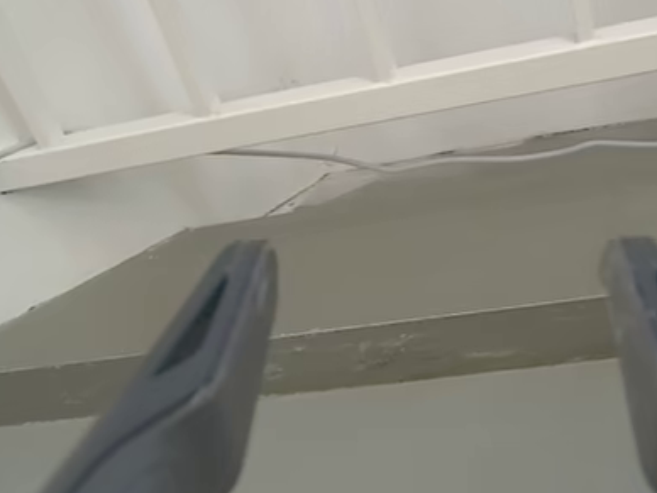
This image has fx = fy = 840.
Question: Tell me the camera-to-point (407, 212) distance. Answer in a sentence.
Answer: The z-distance from the camera to point (407, 212) is 95.2 cm.

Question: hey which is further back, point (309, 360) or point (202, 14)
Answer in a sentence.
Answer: Between point (202, 14) and point (309, 360), the one that lies farther from the camera is point (202, 14).

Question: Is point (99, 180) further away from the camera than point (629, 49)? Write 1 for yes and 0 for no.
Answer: 1

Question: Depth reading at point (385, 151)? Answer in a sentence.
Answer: Point (385, 151) is at a depth of 105.8 cm.

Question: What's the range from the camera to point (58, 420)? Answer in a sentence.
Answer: Seen from the camera, point (58, 420) lies at a depth of 95.8 cm.

